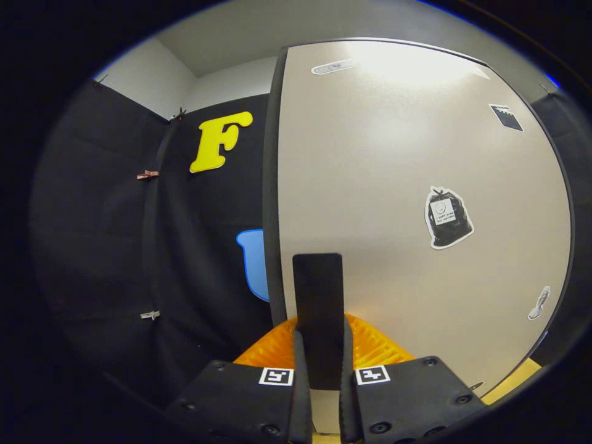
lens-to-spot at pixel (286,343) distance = 0.099 m
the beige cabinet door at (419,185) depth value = 0.123 m
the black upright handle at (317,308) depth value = 0.113 m
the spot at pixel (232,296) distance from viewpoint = 0.659 m
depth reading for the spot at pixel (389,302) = 0.122 m
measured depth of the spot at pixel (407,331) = 0.114 m
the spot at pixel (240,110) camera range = 0.763 m
